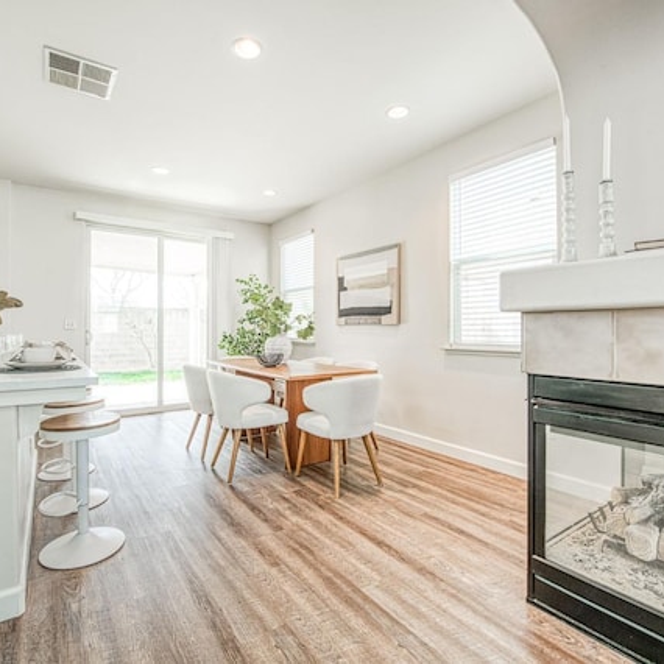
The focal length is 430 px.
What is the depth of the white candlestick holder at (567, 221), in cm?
158.0
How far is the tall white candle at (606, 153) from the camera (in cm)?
145.3
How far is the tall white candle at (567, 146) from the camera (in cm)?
162.1
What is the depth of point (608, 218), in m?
1.482
